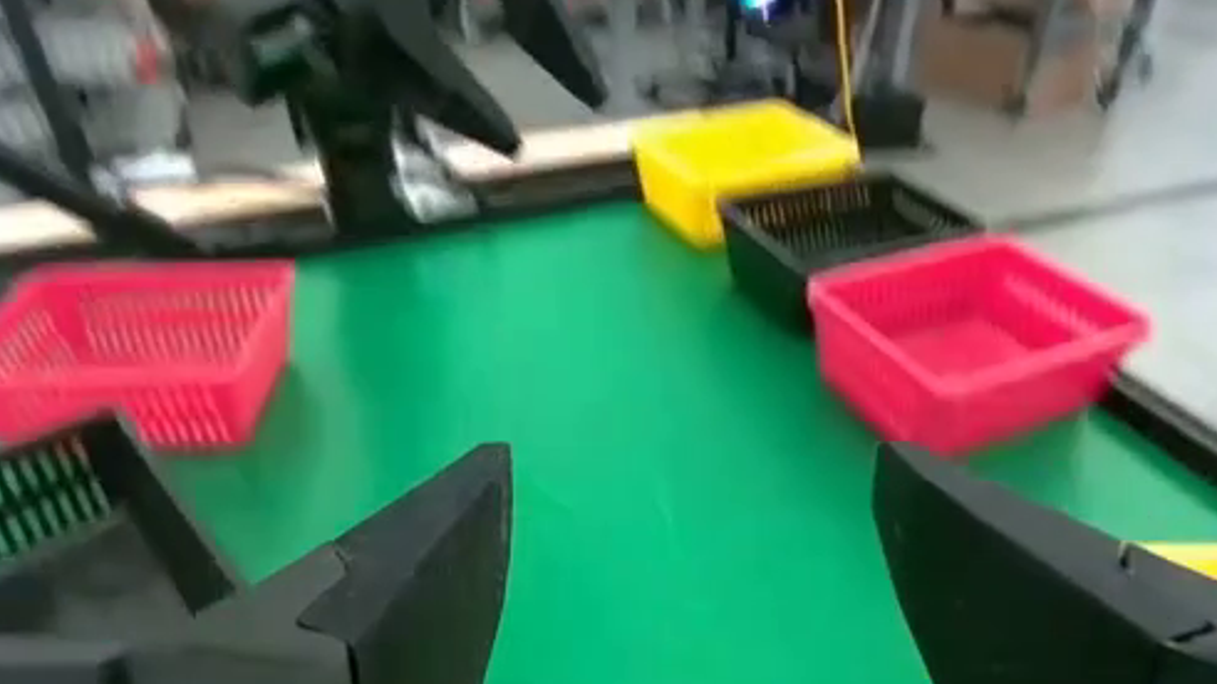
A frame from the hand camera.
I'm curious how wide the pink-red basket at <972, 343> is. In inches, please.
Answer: 6.4 inches
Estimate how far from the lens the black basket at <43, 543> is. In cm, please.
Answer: 35.7 centimetres
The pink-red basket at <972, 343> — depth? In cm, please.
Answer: 49.4 centimetres
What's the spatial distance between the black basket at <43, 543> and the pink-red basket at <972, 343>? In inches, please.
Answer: 19.9 inches
